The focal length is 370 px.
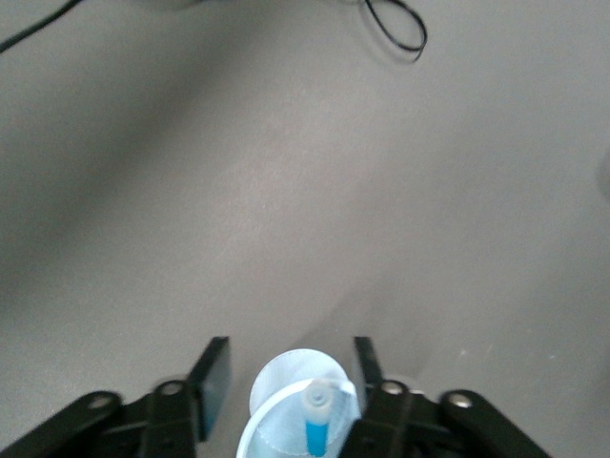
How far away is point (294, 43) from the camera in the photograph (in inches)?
12.89

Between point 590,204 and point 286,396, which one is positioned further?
point 590,204

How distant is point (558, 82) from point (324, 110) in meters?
0.240

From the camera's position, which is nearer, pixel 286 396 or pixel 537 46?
pixel 286 396

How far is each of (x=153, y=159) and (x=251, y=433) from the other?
0.712 feet

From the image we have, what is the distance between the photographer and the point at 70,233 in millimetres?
285

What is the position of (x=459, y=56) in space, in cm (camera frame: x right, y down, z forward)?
(14.5, -16.6, 34.9)

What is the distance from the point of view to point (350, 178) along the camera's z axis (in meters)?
0.321

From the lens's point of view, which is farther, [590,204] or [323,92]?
[590,204]

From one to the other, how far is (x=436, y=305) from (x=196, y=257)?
207 mm

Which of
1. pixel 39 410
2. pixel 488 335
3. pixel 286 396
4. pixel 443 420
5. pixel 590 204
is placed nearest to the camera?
pixel 443 420

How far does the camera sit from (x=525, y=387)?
12.78 inches

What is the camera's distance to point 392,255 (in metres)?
0.319

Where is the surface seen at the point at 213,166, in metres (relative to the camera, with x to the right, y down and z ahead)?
(-0.078, -0.053, 0.306)

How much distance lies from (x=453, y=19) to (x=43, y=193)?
1.293 feet

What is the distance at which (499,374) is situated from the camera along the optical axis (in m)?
0.322

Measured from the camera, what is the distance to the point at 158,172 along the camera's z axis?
0.299 meters

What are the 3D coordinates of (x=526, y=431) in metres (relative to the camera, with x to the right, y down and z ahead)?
(0.192, 0.177, 0.320)

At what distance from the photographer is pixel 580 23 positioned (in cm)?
37.3

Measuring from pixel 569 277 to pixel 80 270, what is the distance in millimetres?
425

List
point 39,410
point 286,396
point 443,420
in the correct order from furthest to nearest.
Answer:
point 39,410, point 286,396, point 443,420

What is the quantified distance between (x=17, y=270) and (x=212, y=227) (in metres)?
0.148

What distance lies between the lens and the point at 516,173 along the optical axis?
345 millimetres
